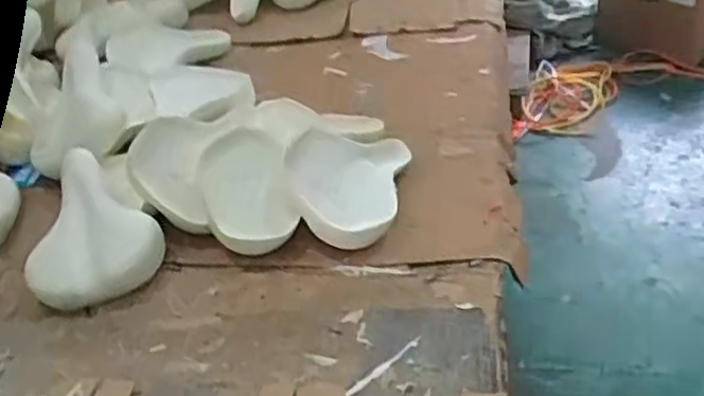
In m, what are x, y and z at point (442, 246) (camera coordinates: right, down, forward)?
(0.133, 0.071, 1.079)

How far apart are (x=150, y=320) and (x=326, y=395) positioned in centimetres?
30.5

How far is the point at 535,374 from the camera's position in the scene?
174.7cm

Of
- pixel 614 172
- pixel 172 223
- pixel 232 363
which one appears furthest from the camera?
pixel 614 172

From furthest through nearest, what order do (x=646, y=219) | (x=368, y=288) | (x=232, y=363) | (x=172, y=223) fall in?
(x=646, y=219) > (x=172, y=223) > (x=368, y=288) > (x=232, y=363)

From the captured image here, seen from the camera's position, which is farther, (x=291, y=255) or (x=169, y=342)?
(x=291, y=255)

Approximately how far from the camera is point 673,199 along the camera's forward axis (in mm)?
2186

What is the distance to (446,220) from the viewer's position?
1.107m

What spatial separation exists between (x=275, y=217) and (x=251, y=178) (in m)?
0.072

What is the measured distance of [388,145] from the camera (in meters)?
1.205

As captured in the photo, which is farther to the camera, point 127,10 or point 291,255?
point 127,10

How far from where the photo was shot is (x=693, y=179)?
7.363 ft

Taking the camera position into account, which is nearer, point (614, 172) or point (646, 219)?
point (646, 219)

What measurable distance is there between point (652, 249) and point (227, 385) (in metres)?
1.530

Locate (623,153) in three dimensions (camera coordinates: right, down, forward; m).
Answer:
(0.900, -0.149, 2.442)

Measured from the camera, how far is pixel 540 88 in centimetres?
278.6

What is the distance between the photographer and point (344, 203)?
3.565 ft

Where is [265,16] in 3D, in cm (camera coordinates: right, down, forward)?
(-21.3, -44.9, 182.0)

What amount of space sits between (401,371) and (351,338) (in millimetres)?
88

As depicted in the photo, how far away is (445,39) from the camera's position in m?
1.596

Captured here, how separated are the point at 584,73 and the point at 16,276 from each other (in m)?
2.256

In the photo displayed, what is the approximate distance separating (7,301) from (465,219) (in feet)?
2.292

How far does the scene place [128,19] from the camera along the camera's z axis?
1.773 m
